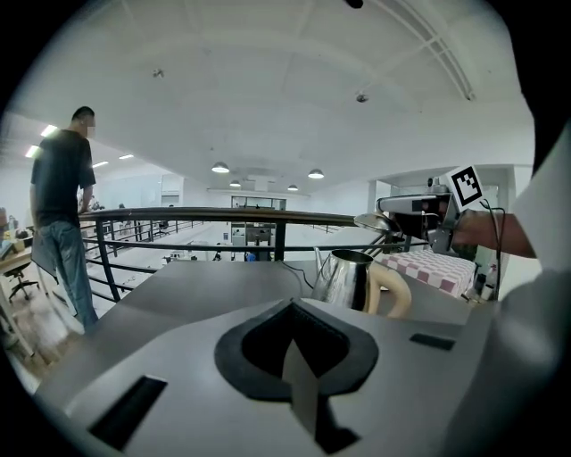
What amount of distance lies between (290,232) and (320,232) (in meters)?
1.84

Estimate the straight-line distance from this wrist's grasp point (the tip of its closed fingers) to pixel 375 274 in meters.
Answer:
0.20

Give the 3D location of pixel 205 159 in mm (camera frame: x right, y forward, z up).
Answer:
(-3100, 4327, 2722)

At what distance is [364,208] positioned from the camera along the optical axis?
3785 mm

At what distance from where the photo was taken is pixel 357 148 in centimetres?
338.6

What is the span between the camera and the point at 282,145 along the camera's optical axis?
3931 mm

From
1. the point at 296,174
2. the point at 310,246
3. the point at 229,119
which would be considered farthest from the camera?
the point at 296,174

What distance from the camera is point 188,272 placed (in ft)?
1.60

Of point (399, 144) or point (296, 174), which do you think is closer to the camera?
point (399, 144)

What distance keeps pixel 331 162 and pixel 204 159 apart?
4737 mm

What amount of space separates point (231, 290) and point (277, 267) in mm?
263

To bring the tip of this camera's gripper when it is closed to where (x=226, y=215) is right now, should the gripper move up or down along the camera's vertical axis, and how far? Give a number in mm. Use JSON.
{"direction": "up", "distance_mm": 137}

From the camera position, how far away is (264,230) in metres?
8.03

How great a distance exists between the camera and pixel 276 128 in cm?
313.9

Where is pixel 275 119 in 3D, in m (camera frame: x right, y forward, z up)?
(-0.298, 2.770, 2.761)

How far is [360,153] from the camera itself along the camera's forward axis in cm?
333.1

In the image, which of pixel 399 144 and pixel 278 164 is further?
pixel 278 164

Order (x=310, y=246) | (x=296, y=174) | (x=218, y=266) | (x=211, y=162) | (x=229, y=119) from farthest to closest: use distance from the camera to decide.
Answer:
(x=296, y=174) > (x=211, y=162) > (x=229, y=119) > (x=310, y=246) > (x=218, y=266)

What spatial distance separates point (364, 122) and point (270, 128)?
2384mm

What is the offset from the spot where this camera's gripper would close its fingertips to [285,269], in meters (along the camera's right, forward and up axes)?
(-0.014, 0.514, -0.128)

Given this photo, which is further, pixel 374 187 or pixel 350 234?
pixel 374 187

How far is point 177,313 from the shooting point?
267 millimetres

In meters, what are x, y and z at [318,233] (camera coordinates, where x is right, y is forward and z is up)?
(1.487, 6.245, -0.122)

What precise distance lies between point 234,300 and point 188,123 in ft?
13.67

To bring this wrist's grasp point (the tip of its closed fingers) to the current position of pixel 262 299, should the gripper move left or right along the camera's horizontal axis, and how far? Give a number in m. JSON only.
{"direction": "left", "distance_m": 0.085}

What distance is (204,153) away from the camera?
12.725 feet

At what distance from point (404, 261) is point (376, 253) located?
2.44m
